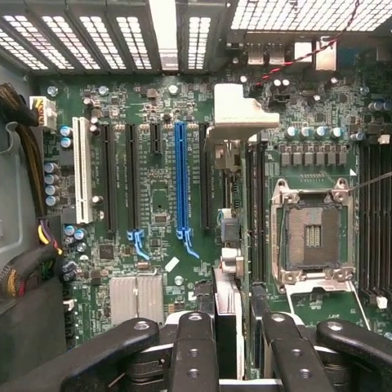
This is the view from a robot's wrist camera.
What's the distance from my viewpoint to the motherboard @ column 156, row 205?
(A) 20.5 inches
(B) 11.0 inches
(B)
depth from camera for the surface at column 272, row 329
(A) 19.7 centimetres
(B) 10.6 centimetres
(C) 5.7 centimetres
(B)
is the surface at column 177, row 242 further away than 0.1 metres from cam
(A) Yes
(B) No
(A)
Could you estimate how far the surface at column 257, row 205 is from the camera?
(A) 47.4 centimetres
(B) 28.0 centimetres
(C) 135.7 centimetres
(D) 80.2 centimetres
(B)
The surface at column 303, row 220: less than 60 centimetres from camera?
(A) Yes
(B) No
(A)
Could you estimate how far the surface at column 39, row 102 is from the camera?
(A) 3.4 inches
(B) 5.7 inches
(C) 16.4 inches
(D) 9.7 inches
(D)
